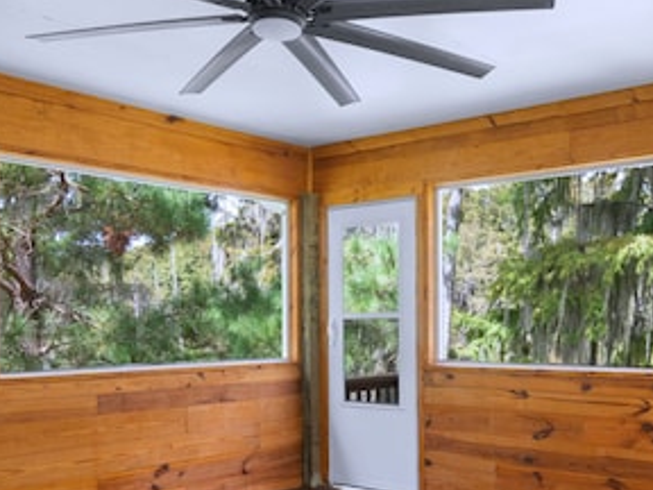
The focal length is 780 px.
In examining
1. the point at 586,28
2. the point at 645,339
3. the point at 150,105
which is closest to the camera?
the point at 586,28

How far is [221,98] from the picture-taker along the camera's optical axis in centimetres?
454

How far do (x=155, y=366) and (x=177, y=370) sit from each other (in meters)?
0.14

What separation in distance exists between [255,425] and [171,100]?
2094 millimetres

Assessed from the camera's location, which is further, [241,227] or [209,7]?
[241,227]

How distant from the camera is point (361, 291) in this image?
17.4 feet

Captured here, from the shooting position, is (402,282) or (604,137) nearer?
(604,137)

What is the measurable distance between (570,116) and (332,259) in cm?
194

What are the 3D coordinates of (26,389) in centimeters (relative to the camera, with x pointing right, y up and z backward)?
(-152, -75, -414)

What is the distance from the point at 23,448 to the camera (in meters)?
4.08

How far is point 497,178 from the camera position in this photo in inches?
185

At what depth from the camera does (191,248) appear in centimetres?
508

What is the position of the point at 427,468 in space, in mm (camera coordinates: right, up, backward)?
(644, -1427, -4788)

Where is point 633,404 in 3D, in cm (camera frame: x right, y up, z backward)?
(162, -84, -387)

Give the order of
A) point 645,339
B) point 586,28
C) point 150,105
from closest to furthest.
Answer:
point 586,28, point 645,339, point 150,105

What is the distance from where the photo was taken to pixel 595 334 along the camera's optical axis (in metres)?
4.23

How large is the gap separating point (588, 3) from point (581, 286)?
177cm

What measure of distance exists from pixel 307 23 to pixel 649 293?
8.10 ft

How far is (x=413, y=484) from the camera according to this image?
4858 mm

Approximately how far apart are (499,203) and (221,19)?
2.58 m

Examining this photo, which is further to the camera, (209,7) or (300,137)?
(300,137)

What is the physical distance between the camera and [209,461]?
4876 mm

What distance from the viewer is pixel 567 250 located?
443 centimetres
